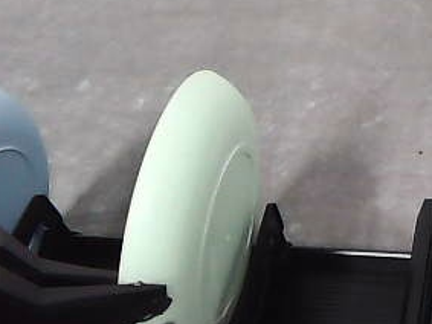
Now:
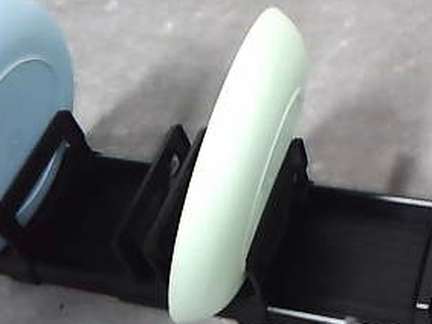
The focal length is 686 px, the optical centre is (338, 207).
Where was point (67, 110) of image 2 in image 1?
[43, 194]
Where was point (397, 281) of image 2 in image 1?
out of view
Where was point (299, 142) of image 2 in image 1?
[273, 206]
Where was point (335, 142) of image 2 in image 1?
[310, 202]
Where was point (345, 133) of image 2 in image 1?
[320, 192]
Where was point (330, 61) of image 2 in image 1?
[300, 123]
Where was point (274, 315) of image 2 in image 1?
out of view
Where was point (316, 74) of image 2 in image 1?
[287, 136]
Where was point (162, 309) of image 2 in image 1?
out of view
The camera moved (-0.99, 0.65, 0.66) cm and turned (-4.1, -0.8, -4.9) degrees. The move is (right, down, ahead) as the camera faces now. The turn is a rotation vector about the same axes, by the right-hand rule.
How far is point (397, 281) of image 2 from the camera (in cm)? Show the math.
Same point in image 1: out of view, so can't triangulate
Depth by eye ≈ 47.3 cm
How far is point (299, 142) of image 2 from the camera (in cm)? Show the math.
Same point in image 1: (273, 206)
Lens distortion: small
Without the rotation = (273, 206) rotated by (4.1, 0.8, 4.9) degrees = (285, 152)
Parallax in x = 285 - 299 = -14 px
Pixels from centre = 285 - 338 = -53 px
Depth = (focal length × move right - pixels from centre × move ahead) / parallax = (686 × (-0.99) - (-53) × 0.66) / (-14) = (-679.14 - (-34.98)) / (-14) = -644.16 / (-14) = 46.0 cm
